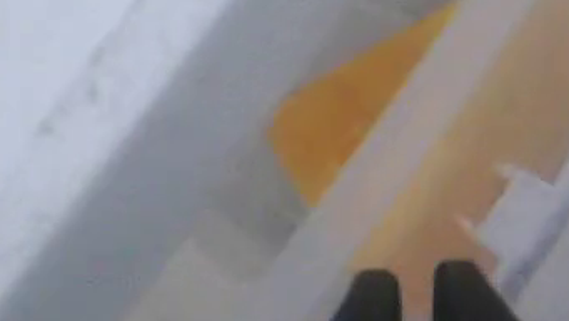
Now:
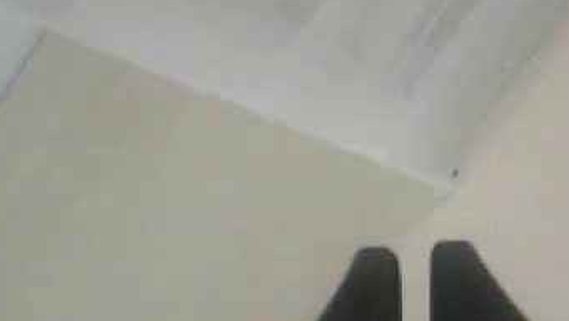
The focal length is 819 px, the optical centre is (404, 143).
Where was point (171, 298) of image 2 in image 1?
out of view
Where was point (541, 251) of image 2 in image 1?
out of view
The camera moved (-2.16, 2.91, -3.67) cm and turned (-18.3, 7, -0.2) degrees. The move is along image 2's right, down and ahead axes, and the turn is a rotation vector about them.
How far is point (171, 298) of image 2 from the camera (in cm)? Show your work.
In image 1: out of view, so can't triangulate
Depth ≈ 40.8 cm
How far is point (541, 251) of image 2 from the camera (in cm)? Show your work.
In image 1: out of view, so can't triangulate
Depth ≈ 34.0 cm
